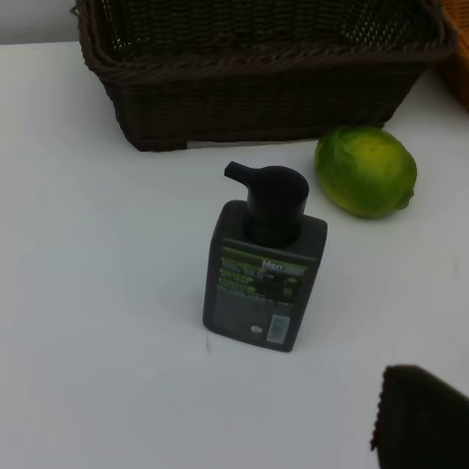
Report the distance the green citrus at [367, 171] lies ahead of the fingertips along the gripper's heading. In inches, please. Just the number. 13.4
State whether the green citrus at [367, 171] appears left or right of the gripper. right
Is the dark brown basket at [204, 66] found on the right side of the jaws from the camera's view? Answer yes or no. yes
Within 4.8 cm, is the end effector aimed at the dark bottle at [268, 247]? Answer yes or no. no
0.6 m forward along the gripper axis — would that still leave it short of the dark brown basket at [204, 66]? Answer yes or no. no
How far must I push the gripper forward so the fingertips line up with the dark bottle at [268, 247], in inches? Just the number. 8.4
